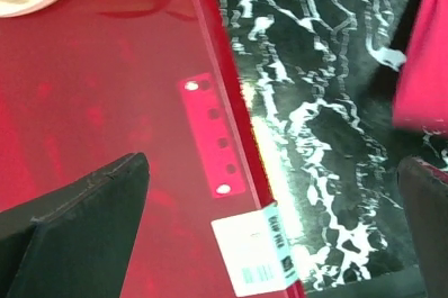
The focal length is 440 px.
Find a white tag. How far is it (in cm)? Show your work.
Pixel: (252, 242)
Opposite edges: (244, 214), (267, 292)
Size in the image = √((267 - 244)² + (292 - 214)²) = 81 px
Real size ≈ 6.9 cm
Depth = focal length · real size / size in the image = 440 · 6.9 / 81 = 37.5 cm
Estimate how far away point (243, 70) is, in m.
0.352
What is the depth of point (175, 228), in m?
0.365
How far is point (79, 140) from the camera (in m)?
0.363
